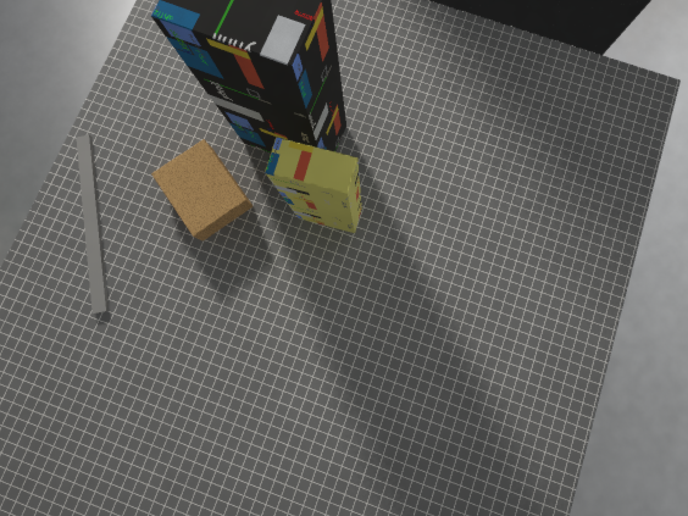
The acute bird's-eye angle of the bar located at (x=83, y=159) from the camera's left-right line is 79 deg.
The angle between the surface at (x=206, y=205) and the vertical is 90 deg.
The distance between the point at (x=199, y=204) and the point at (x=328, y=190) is 217 mm.
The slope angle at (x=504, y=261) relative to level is 0 deg.
